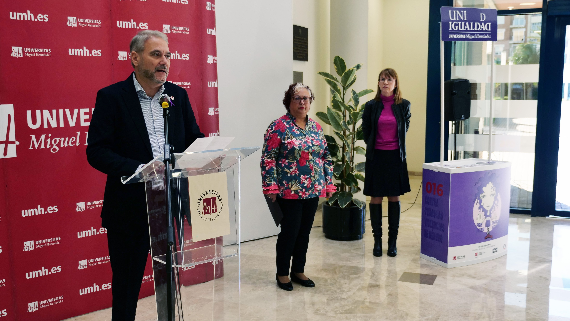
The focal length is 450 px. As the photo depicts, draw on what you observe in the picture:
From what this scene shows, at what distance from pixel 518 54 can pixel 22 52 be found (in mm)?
5618

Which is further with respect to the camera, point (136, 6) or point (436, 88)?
point (436, 88)

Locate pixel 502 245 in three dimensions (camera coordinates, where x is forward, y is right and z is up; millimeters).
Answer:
(4383, 2136, -834)

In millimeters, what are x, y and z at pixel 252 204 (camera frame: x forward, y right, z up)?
(4934, -355, -489)

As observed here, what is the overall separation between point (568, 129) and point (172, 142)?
5473 mm

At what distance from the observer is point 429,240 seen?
4258mm

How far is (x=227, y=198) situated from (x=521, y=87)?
17.3 ft

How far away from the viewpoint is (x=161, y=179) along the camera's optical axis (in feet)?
6.08

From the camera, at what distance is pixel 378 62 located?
27.0 ft

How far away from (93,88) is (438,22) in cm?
466

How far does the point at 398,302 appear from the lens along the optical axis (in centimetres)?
338

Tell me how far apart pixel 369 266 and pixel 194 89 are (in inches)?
88.6

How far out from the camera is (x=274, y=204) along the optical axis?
11.4 ft

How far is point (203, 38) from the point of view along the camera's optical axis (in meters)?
3.77

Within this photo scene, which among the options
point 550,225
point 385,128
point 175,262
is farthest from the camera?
point 550,225

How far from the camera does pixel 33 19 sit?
2887mm

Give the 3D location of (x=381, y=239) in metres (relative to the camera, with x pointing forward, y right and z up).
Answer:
(4.52, 0.98, -0.80)

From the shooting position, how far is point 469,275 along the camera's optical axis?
390 centimetres

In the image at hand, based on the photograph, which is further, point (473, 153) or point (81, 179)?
point (473, 153)

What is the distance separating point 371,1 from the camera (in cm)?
732

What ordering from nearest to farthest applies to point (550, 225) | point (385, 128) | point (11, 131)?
1. point (11, 131)
2. point (385, 128)
3. point (550, 225)

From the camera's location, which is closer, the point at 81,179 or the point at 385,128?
the point at 81,179

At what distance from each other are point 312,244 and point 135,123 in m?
3.07
